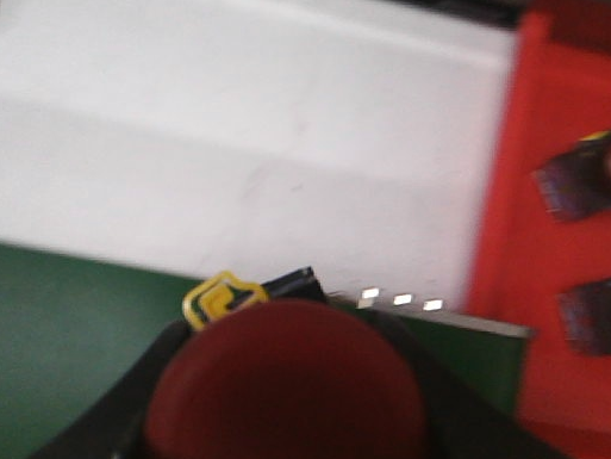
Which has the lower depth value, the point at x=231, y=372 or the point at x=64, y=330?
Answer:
the point at x=231, y=372
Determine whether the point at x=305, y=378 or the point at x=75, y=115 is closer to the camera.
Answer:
the point at x=305, y=378
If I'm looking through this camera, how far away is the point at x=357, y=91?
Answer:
329 mm
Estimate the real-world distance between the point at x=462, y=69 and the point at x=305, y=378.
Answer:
299 mm
